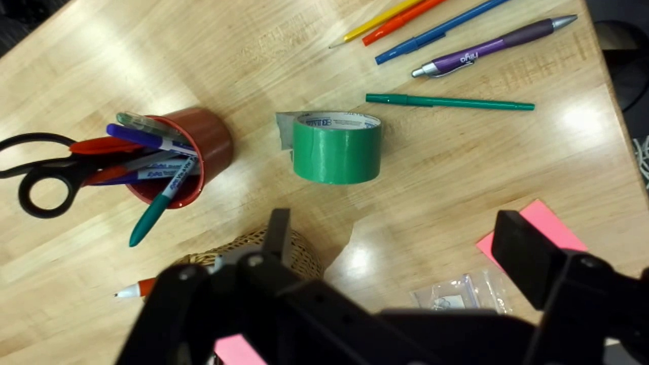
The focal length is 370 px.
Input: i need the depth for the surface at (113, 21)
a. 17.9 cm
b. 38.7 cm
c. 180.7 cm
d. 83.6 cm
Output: b.
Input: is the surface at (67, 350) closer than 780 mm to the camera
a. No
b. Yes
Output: b.
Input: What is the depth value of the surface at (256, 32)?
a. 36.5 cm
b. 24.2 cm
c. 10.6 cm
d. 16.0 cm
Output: a.
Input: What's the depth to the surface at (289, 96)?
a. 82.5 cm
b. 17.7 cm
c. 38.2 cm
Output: c.
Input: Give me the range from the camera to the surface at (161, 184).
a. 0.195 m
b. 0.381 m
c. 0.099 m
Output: b.
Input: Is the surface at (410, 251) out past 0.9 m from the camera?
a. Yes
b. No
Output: b.
